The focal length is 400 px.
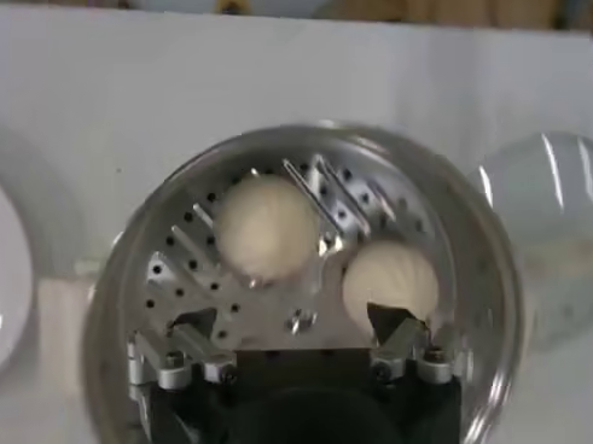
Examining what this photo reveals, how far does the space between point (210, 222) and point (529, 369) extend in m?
0.526

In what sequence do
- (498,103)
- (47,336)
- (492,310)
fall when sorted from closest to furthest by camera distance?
(47,336) → (492,310) → (498,103)

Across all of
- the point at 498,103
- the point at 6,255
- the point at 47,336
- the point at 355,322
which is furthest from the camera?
the point at 498,103

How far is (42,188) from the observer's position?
40.7 centimetres

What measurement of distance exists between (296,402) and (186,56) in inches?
15.06

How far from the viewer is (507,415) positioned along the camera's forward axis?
0.582 metres

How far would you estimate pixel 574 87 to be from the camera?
506mm

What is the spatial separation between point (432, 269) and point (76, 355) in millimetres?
265

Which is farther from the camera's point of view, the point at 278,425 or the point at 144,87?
the point at 144,87

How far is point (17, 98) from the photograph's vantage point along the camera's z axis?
0.388m

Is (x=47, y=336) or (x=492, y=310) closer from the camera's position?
(x=47, y=336)

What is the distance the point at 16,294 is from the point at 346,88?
1.368ft

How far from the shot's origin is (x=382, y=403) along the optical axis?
0.441 feet

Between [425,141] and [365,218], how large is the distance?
0.207 m

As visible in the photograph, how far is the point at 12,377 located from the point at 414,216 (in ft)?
1.539

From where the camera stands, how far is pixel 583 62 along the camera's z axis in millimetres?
503

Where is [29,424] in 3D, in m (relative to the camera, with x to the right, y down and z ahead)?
(-0.314, 0.237, 0.448)

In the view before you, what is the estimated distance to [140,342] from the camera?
0.568 ft

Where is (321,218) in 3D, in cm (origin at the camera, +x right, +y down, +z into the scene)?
(2.0, -0.2, 31.9)

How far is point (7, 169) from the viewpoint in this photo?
0.398 meters

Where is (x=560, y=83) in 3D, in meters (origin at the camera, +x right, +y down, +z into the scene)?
(0.326, -0.171, 0.501)

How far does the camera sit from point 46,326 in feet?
0.819

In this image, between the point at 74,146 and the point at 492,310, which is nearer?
the point at 492,310
